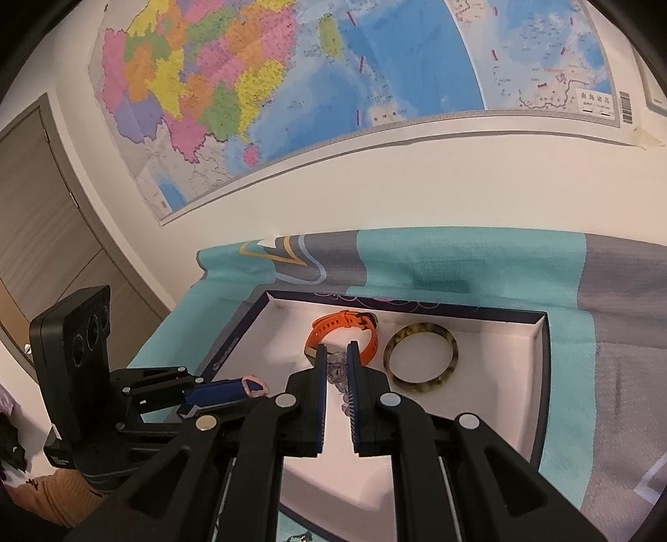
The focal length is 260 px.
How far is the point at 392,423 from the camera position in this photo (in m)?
0.071

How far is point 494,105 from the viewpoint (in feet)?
0.438

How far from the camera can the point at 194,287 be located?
1.633ft

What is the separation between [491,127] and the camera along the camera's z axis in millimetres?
149

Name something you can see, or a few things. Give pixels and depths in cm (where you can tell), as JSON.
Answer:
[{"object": "map", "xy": [292, 84], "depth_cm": 19.6}, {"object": "beads", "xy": [339, 371]}, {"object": "watch", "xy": [346, 323], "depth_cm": 24.7}, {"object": "door", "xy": [42, 229]}]

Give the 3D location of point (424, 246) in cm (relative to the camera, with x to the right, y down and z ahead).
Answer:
(9.2, -4.4, 25.0)

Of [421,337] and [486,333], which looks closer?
[486,333]

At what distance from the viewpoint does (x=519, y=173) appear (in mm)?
162

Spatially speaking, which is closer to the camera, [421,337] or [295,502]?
[295,502]

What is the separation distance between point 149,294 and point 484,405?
1.515 metres

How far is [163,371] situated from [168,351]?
9.08 inches

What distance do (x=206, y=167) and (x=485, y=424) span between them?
45.0 cm

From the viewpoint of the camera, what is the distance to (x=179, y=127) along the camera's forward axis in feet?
0.986

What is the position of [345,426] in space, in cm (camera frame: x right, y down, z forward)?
(0.8, 10.6, 17.8)

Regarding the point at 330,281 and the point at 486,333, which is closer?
the point at 486,333

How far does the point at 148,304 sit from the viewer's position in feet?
3.762

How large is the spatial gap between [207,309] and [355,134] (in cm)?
35.7

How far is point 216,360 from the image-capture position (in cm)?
25.4
